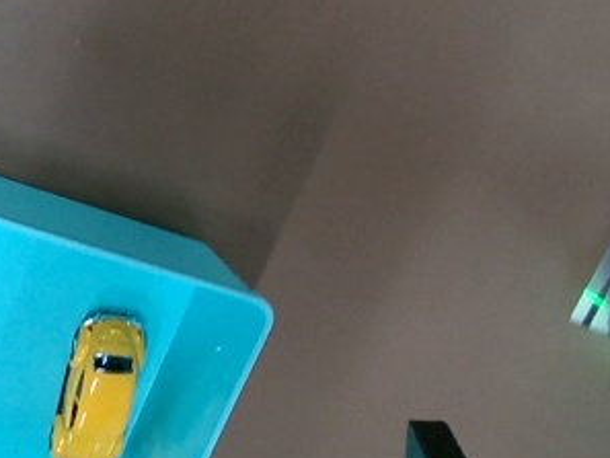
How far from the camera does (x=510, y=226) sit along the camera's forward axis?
24.36 inches

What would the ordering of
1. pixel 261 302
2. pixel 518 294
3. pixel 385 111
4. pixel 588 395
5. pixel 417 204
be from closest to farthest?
pixel 261 302 < pixel 385 111 < pixel 417 204 < pixel 518 294 < pixel 588 395

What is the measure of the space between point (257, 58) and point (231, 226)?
0.114 meters

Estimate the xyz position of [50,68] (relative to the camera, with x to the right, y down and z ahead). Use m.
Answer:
(-0.151, -0.095, 0.455)

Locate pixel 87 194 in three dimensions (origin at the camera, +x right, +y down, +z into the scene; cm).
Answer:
(-13.7, -2.2, 49.1)

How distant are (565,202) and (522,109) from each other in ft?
0.290

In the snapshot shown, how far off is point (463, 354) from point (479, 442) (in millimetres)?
86

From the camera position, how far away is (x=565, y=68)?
0.587 metres

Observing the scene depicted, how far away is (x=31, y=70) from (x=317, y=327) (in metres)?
0.271

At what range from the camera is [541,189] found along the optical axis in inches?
24.31

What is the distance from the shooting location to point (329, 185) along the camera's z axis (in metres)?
0.551

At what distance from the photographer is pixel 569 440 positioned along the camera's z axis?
720 mm

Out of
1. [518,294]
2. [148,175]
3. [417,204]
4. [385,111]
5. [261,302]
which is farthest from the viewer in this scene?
[518,294]

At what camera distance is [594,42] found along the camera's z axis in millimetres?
588

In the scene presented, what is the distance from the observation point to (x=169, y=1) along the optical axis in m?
0.466

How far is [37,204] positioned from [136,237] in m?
0.060

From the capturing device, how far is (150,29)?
0.468 m

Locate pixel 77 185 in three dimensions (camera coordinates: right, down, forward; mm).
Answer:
(-142, -27, 486)

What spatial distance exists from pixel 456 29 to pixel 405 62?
0.043 m

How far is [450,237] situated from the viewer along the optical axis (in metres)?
0.603

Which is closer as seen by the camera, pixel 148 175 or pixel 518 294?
pixel 148 175

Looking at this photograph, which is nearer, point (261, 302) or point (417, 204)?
point (261, 302)

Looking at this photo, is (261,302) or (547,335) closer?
(261,302)
